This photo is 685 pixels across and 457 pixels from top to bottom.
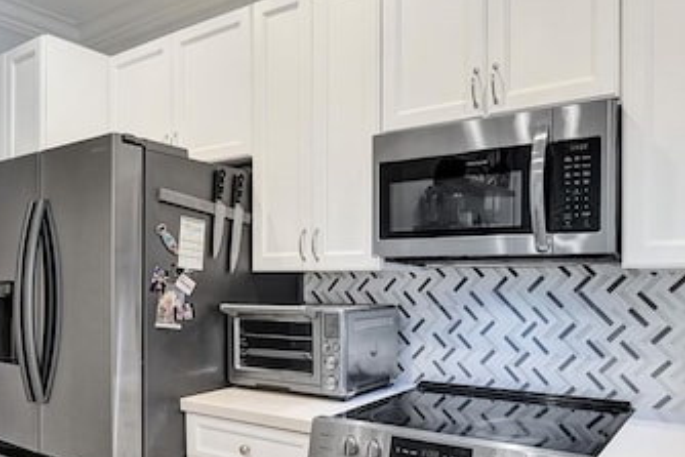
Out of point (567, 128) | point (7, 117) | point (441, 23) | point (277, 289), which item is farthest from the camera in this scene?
point (7, 117)

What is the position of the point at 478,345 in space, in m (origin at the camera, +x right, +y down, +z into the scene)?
(0.51, 0.44, 2.12)

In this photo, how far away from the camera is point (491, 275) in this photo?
212 centimetres

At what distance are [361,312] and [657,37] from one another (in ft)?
3.98

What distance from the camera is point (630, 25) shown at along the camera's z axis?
155 cm

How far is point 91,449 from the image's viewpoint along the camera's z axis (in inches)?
77.7

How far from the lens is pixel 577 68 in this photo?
64.2 inches

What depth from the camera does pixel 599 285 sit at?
1.87 metres

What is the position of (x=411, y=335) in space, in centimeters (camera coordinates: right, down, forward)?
(28, 43, 230)

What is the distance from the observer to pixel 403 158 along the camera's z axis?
1.89 m

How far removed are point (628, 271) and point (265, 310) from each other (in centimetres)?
124

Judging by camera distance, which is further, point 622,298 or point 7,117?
point 7,117

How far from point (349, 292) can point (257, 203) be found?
1.79 ft

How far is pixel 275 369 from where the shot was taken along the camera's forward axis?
2.10 m

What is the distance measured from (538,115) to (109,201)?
1.37 metres

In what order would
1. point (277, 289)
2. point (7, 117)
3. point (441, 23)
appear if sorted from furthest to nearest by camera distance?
1. point (7, 117)
2. point (277, 289)
3. point (441, 23)

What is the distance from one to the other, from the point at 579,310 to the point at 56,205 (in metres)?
1.86

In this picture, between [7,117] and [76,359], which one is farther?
[7,117]

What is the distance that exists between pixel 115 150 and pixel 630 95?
1570 mm

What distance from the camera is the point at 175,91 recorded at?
2684 millimetres

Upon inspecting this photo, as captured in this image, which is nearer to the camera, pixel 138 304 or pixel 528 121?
pixel 528 121

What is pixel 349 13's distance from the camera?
2123mm

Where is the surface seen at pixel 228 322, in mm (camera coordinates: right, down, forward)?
(-428, 371, 2282)
